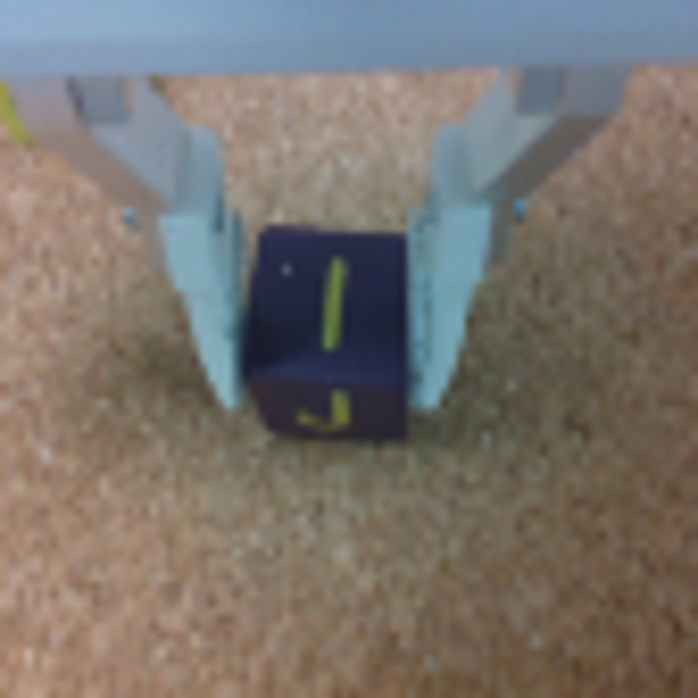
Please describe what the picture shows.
The picture shows a gripper with two pale blue fingers on either side of a dark block with yellow markings, above a speckled brown surface.
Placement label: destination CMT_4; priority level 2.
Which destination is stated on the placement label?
The stated destination is CMT_4.
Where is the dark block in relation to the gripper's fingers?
The dark block is between the two fingers of the gripper.
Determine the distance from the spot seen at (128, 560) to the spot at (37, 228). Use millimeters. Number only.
96
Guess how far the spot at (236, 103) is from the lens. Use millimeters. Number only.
257
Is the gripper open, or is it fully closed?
Partly open
